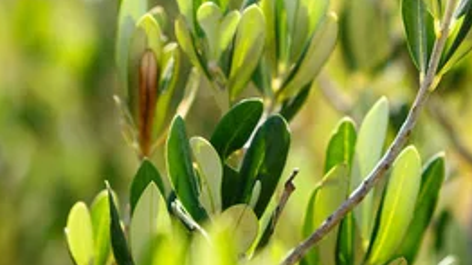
Q1. If I'm looking through this camera, how far away is the point at (130, 44)?
A: 0.25 meters
B: 1.10 meters
C: 0.52 meters
D: 2.33 meters
A1. C

Q2. The dark green leaf at (182, 170) — depth?
A: 0.48 meters
B: 1.54 meters
C: 0.86 meters
A2. A

Q3. Depth to the thin branch at (413, 114), please.
A: 1.17 meters
B: 0.46 meters
C: 1.85 meters
D: 0.74 meters
A3. B

Q4. The point at (132, 73) is less than 0.3 meters from camera, true?
A: No
B: Yes
A4. A

Q5. What's the camera depth reading for the point at (202, 33)?
A: 1.10 meters
B: 0.24 meters
C: 0.11 meters
D: 0.51 meters
A5. D

Q6. depth of the point at (418, 9)
A: 0.33 meters
B: 0.49 meters
A6. B

